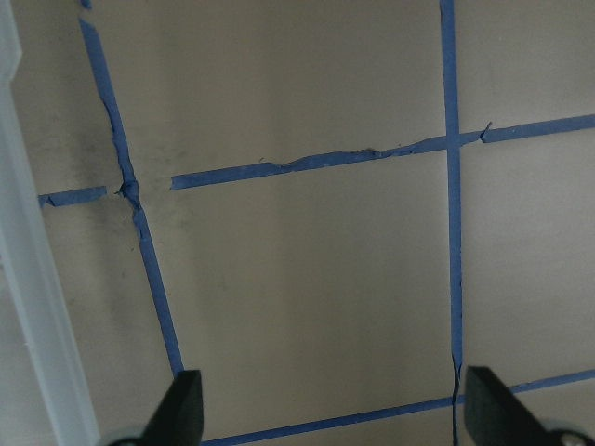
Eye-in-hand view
the spot at pixel 278,134 depth value = 308 millimetres
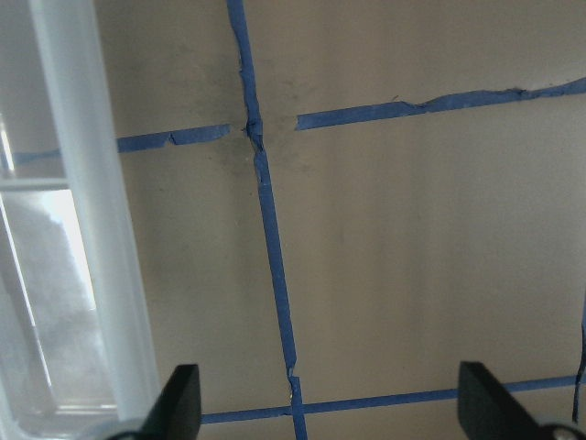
the spot at pixel 272,245 depth value = 314 millimetres
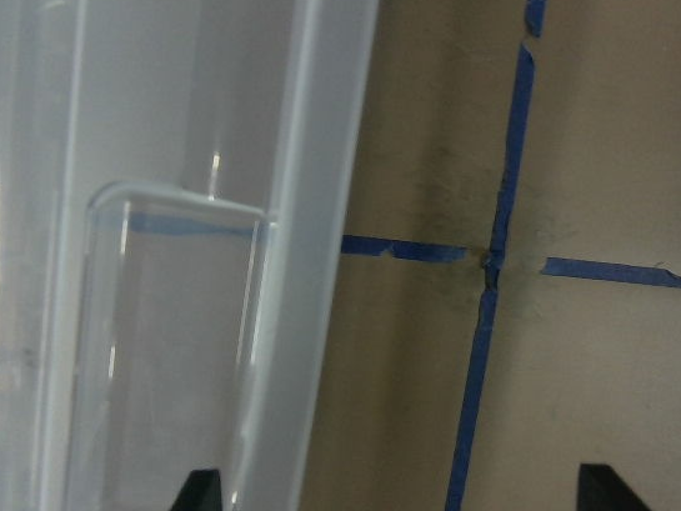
the spot at pixel 659,317 depth value = 328 millimetres
